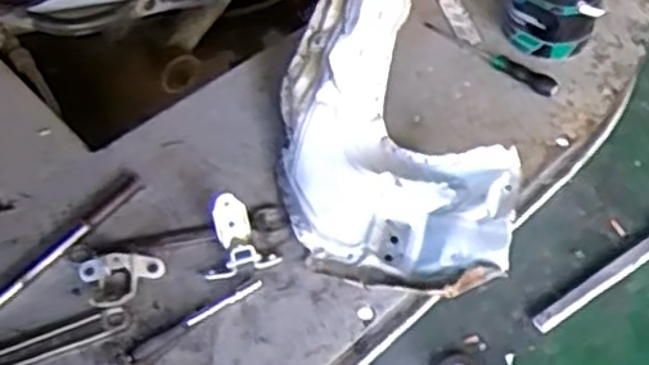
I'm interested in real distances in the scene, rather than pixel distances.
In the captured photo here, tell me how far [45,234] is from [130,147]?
18.2 centimetres

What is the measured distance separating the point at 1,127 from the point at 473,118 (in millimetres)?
744

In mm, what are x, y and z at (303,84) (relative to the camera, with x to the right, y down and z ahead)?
(-31, -151, 1267)

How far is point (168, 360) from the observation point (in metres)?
1.066

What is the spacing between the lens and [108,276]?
1.127 meters

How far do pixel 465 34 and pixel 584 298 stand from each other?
0.631m

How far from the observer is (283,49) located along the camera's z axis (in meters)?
1.367

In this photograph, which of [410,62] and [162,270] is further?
[410,62]

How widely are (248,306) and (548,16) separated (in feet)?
2.264

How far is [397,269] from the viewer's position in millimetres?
1139

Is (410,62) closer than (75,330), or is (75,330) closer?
(75,330)

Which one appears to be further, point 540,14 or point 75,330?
point 540,14

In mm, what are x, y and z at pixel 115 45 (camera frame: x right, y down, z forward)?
(-522, -343, 2092)

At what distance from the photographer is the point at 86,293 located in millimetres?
1128

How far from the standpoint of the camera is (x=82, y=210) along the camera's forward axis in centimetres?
121.1

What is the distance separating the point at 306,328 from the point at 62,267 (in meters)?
0.343

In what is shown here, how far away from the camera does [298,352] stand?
3.545ft

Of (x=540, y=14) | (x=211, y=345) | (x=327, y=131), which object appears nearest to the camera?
(x=211, y=345)

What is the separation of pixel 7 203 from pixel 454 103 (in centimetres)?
70.2

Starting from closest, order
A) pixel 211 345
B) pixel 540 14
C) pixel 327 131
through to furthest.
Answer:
pixel 211 345 → pixel 327 131 → pixel 540 14

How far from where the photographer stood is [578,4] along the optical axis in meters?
1.321

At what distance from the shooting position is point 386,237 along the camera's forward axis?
115.7 cm

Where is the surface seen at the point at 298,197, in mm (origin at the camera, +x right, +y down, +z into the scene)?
(-36, 21, 1187)
